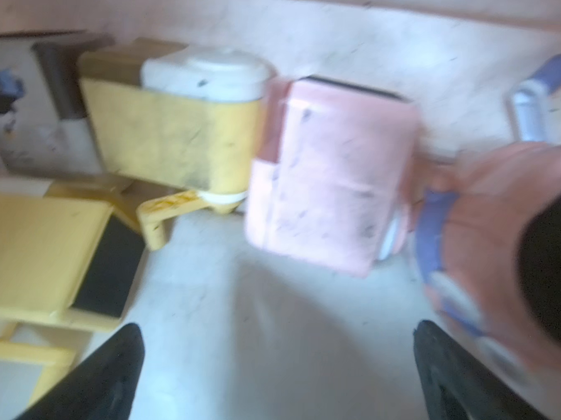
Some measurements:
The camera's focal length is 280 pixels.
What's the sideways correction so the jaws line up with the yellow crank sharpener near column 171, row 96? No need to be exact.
2 in left.
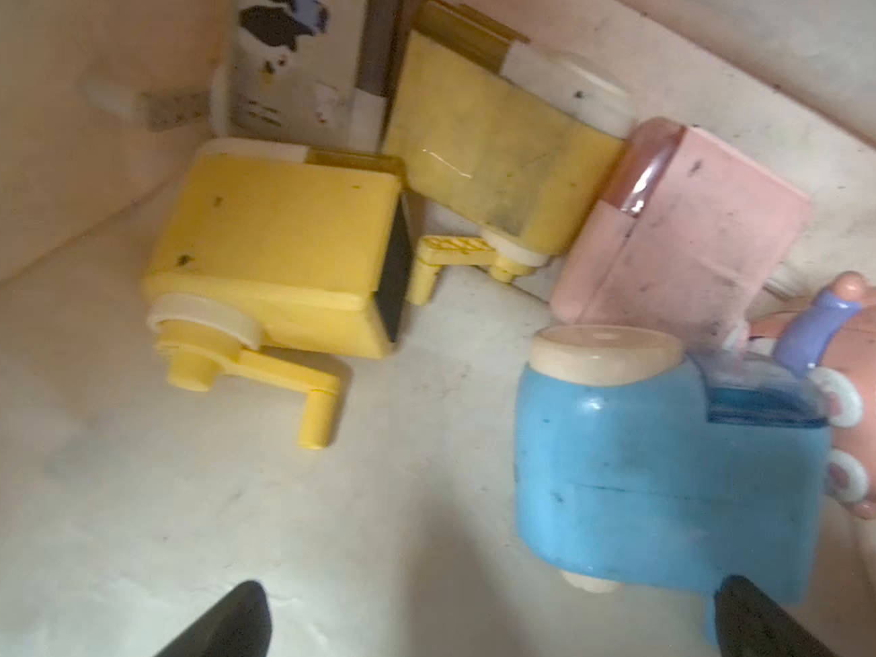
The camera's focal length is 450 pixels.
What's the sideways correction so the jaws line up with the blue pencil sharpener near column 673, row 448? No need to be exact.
2 in right.
